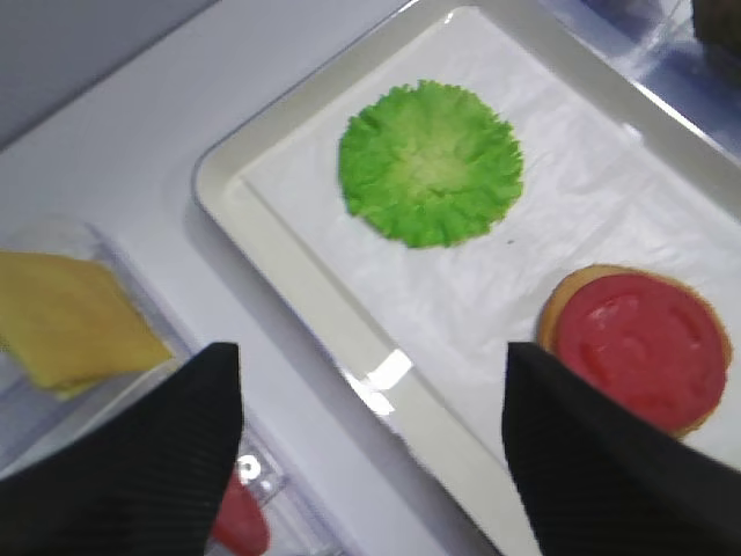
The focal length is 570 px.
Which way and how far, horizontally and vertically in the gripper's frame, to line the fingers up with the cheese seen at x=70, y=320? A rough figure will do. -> Left 15 cm, down 6 cm.
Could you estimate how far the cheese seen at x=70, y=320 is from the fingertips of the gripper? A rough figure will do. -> 21 cm.
